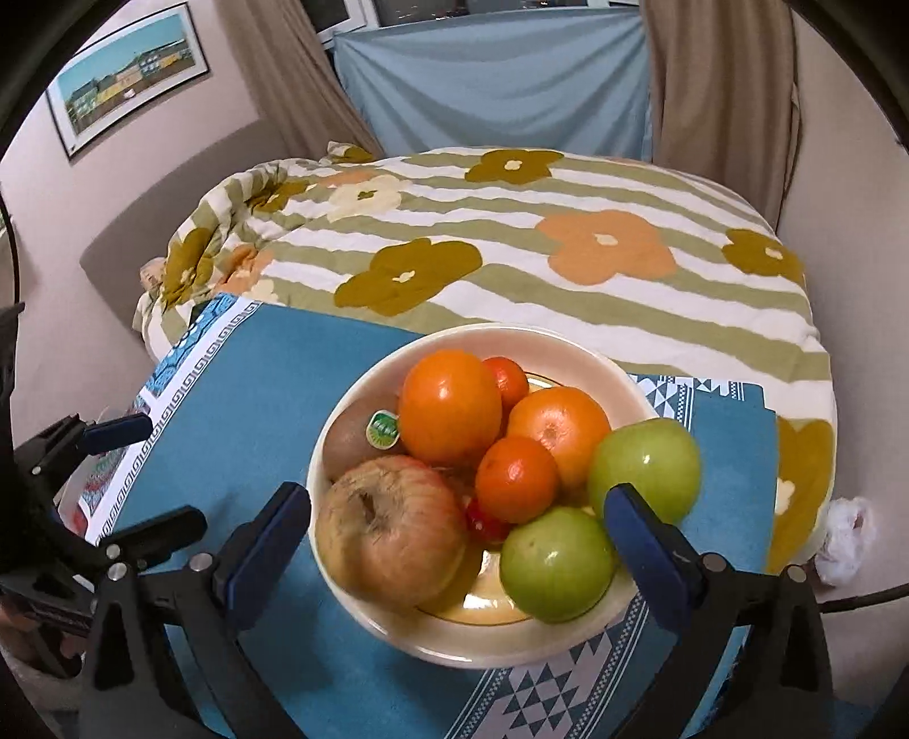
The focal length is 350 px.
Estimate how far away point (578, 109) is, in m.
0.932
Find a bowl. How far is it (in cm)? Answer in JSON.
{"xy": [437, 640], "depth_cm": 13.3}
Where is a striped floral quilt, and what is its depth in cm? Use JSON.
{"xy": [651, 265], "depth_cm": 54.5}
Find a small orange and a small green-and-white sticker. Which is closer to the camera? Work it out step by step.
Small orange: at (516, 483), depth ≈ 13.2 cm
Small green-and-white sticker: at (383, 435), depth ≈ 18.5 cm
Compare the depths: 13.2 < 18.5
Answer: small orange
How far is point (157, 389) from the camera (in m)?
0.334
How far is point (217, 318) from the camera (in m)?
0.387
